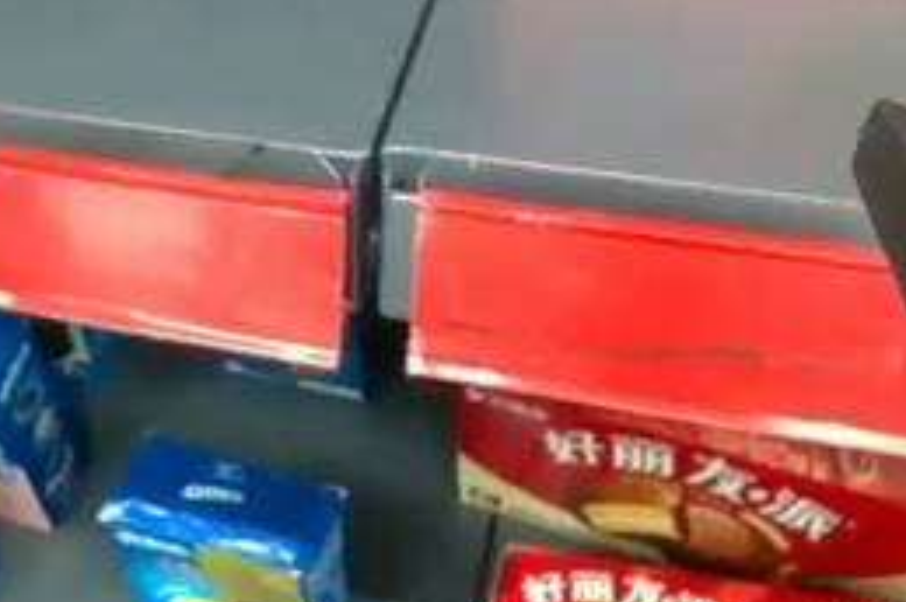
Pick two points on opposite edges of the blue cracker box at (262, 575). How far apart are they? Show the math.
True size ≈ 11.5 cm
Edge pixels: (109, 531), (348, 600)
Size in the image = √((348 - 109)² + (600 - 531)²) = 249 px
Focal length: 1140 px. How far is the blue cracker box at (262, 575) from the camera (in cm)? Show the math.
Depth = focal length × true size / size in the image = 1140 × 11.5 / 249 = 52.7 cm
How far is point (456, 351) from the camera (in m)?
0.246
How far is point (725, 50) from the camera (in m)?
0.264
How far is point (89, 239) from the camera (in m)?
0.267
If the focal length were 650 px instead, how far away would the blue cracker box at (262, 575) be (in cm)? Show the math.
Depth = focal length × true size / size in the image = 650 × 11.5 / 249 = 30.0 cm
